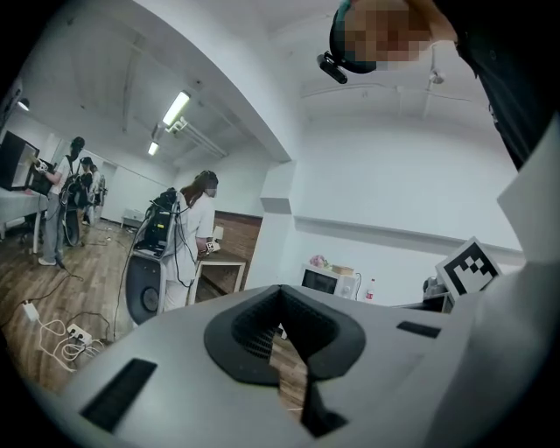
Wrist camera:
the spot at (246,236) behind the spot at (173,299) (depth) = 4 feet
Euclidean the spot at (393,220)–the spot at (207,163) = 14 feet
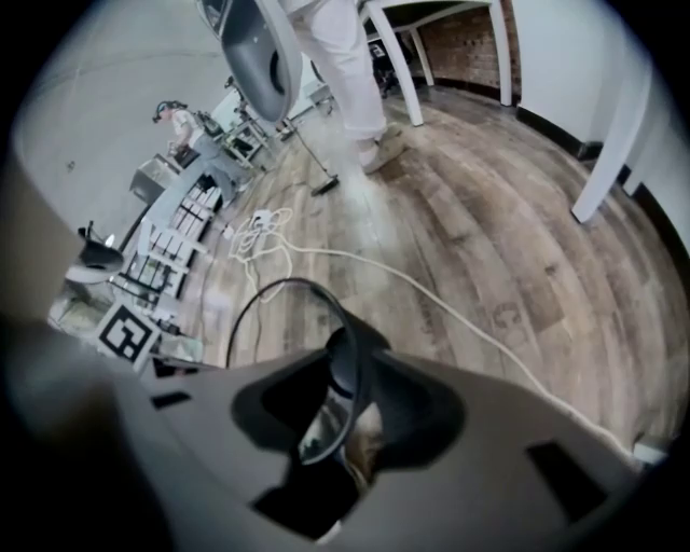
the spot at (243,308) behind the spot at (442,320) (depth) = 1 foot
Euclidean the spot at (425,315)–the spot at (405,156) = 2 feet
